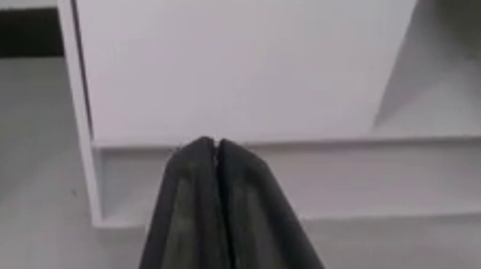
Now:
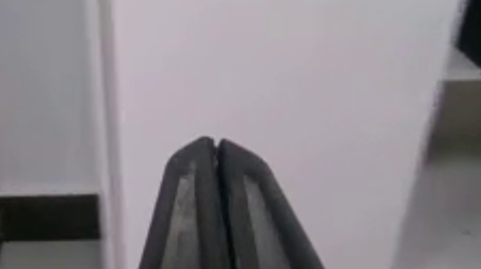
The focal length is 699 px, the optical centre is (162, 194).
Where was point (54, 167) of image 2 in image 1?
out of view
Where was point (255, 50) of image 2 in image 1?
out of view
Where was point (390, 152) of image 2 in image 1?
out of view
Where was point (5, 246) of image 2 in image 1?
out of view
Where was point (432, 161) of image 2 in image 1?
out of view
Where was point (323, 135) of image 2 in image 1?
out of view
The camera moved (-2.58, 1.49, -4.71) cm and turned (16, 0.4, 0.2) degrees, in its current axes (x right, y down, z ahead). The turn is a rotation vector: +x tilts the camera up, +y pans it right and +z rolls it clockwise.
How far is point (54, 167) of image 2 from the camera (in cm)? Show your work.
In image 1: out of view, so can't triangulate
Depth by eye ~ 81.7 cm
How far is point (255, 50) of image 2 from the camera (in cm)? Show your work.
In image 1: out of view, so can't triangulate
Depth by eye ~ 46.2 cm
